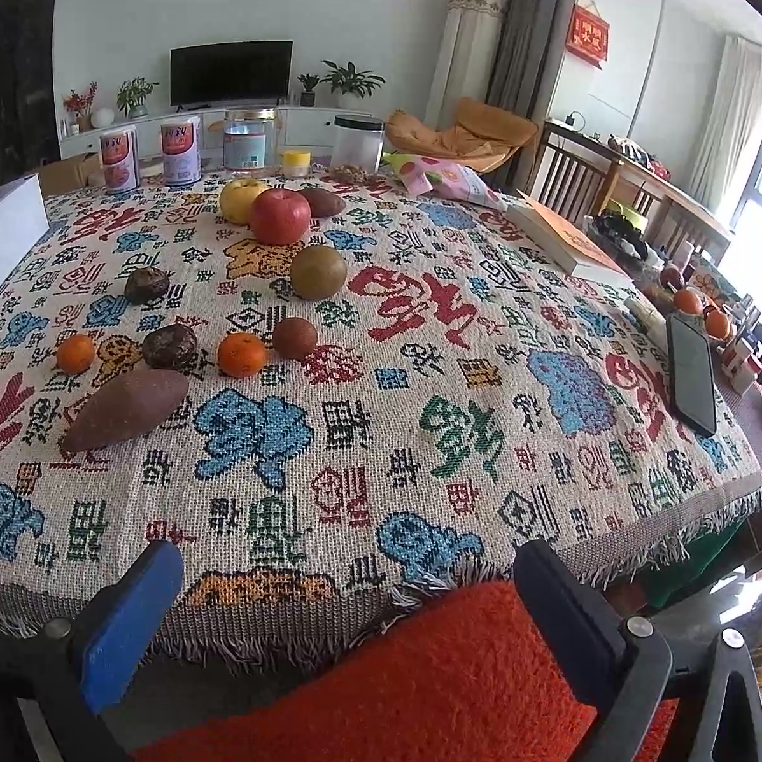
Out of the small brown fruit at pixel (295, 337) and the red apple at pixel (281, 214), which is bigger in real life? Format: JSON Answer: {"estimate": "red apple"}
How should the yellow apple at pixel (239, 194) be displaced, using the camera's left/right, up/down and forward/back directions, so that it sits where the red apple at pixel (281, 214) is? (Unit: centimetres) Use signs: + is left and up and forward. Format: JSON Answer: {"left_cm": -5.8, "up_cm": -5.2, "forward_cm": -3.0}
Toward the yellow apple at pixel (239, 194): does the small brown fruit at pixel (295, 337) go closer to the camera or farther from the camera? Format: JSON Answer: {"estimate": "farther"}
